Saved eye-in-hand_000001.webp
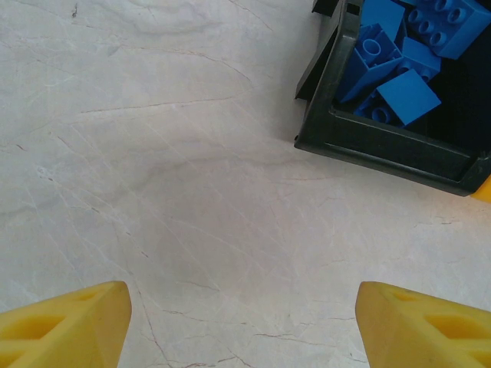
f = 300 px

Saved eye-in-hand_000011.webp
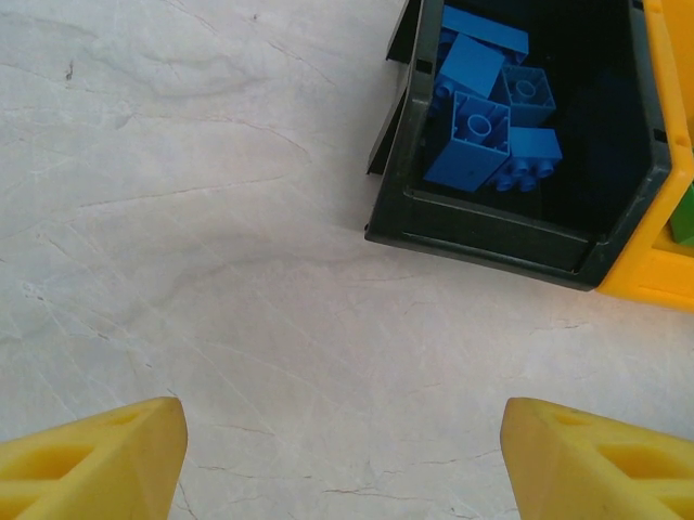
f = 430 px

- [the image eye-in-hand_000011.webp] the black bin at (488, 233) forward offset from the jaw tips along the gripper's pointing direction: 11.6 centimeters.
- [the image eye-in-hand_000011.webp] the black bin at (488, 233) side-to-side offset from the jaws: Right: 6.8 centimeters.
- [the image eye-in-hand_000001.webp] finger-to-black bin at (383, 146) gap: 13.2 centimeters.
